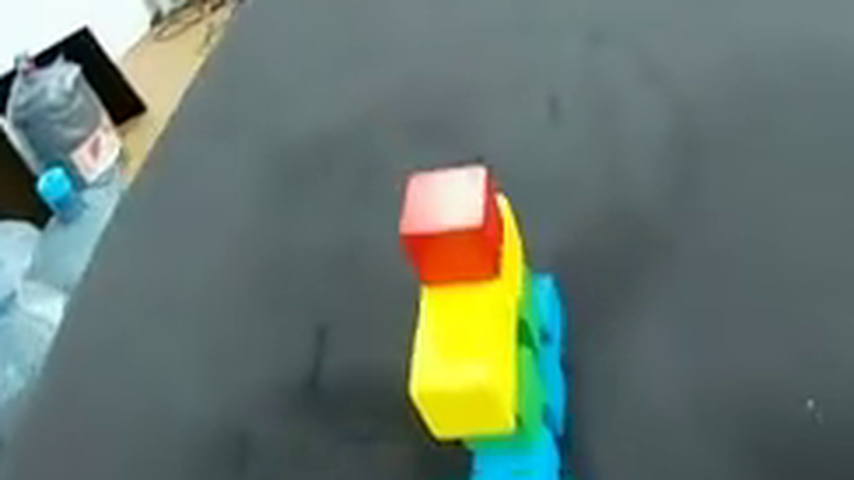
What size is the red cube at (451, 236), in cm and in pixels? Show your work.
Real size ≈ 4.1 cm
Endpoints: (451, 169), (451, 282)
Size in pixels = 282 - 169 = 113 px
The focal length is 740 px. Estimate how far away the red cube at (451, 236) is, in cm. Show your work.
Distance from the camera = focal length · real size / size in pixels = 740 · 4.1 / 113 = 26.8 cm
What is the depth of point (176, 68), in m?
2.465
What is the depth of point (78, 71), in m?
1.852
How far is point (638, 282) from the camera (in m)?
0.373
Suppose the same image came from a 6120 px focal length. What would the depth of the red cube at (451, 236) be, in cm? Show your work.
Distance from the camera = focal length · real size / size in pixels = 6120 · 4.1 / 113 = 222.1 cm
